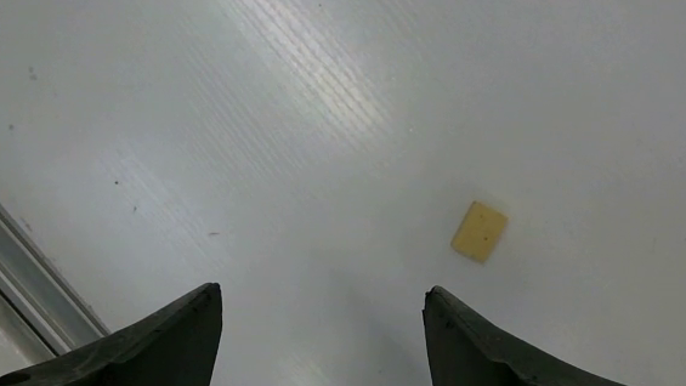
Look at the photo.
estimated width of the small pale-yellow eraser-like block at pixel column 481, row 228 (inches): 1
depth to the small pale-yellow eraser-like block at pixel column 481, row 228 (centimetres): 29
